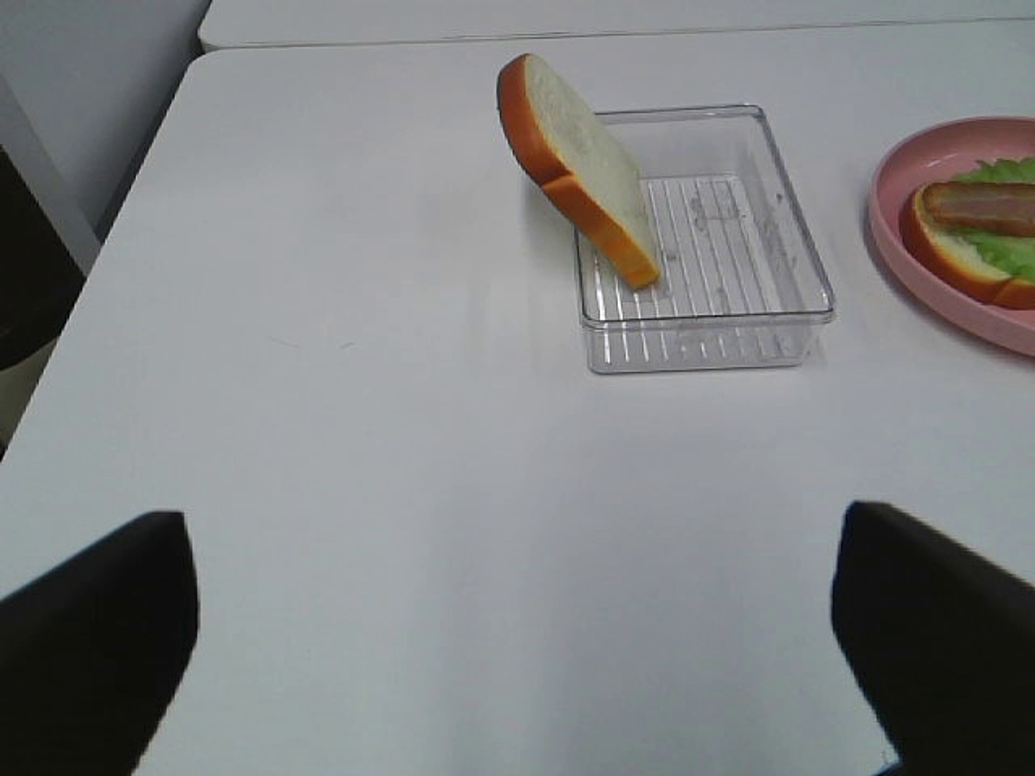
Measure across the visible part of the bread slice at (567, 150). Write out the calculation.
Physical size ≈ 14.1 cm
Endpoints: (500, 72), (656, 254)
Size in the image = √((656 − 500)² + (254 − 72)²) = 240 px
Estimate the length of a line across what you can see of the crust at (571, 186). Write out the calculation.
Physical size ≈ 14.7 cm
Endpoints: (500, 71), (633, 287)
Size in the image = √((633 − 500)² + (287 − 71)²) = 254 px
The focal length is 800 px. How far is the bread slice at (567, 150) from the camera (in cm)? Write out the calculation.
Distance = focal length × physical size ÷ size in the image = 800 × 14.1 ÷ 240 = 47.0 cm
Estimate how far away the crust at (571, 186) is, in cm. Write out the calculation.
Distance = focal length × physical size ÷ size in the image = 800 × 14.7 ÷ 254 = 46.3 cm
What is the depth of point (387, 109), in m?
0.636
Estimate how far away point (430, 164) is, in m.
0.587
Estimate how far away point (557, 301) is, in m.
0.494
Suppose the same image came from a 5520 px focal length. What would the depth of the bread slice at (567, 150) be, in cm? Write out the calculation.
Distance = focal length × physical size ÷ size in the image = 5520 × 14.1 ÷ 240 = 324.3 cm
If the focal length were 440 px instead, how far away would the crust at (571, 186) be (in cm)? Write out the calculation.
Distance = focal length × physical size ÷ size in the image = 440 × 14.7 ÷ 254 = 25.5 cm
